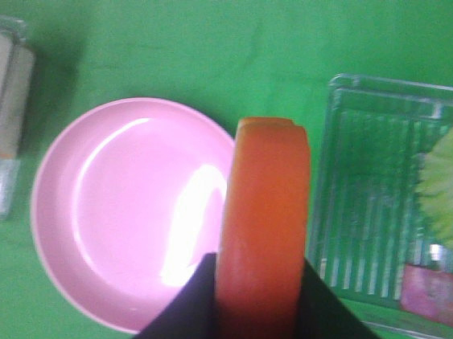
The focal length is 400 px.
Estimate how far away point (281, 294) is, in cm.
8.8
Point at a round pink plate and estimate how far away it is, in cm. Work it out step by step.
Position in the image: (130, 186)
Edges: (55, 285), (205, 116)
Apparent span = sqrt((205 - 55)^2 + (285 - 116)^2) = 226 px
True span ≈ 19.7 cm
Depth = focal length * true span / apparent span = 400 * 19.7 / 226 = 34.9 cm
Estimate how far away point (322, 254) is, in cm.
36.1
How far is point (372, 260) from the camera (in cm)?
35.7
